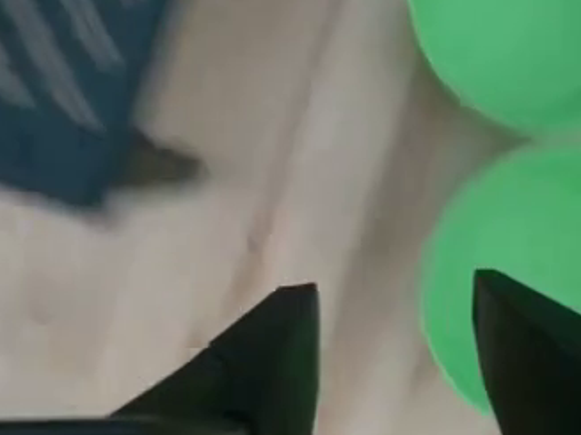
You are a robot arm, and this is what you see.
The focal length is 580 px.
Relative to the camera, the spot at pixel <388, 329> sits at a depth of 275 millimetres.
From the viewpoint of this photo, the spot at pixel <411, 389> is 277 millimetres away.
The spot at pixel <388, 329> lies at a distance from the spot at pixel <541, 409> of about 201 millimetres.
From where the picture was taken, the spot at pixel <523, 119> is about 265 millimetres away.
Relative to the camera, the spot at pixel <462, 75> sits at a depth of 272 millimetres.
